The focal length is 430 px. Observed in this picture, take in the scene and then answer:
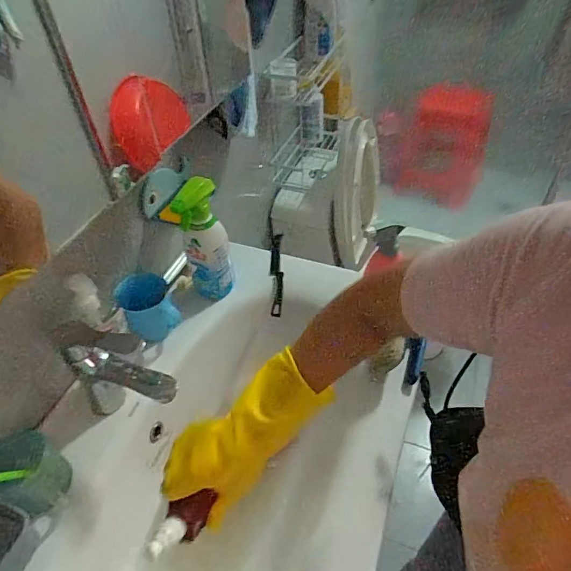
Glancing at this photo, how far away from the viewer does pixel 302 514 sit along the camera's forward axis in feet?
1.98

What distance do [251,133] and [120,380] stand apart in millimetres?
557

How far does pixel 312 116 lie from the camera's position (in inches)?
51.58

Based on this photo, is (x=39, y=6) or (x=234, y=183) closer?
(x=234, y=183)

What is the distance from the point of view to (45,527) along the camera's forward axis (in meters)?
0.55

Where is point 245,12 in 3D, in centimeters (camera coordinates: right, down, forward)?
(-8.9, -61.0, 96.6)

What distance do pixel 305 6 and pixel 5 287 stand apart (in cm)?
94.1

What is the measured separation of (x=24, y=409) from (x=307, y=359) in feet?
1.41

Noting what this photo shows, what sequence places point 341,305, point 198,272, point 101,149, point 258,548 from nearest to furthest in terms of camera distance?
point 341,305 < point 258,548 < point 198,272 < point 101,149

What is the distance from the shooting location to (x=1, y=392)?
0.60m

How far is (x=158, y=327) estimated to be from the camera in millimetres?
710

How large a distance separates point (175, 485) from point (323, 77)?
109.7 centimetres

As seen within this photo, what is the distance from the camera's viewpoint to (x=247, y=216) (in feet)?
4.63

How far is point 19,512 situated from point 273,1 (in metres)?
1.02

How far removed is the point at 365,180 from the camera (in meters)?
1.35

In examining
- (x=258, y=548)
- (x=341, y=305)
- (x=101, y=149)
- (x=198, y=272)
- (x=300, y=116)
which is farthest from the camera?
(x=101, y=149)

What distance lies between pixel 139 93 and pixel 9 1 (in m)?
0.51

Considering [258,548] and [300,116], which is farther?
[300,116]

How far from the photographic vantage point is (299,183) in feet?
4.20

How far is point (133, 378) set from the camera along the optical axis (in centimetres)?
54.5

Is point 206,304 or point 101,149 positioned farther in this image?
point 101,149

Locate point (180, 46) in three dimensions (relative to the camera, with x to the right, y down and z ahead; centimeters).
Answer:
(-35.9, -82.1, 148.8)

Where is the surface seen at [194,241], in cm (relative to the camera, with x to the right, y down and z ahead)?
(-14.7, -7.1, 70.4)
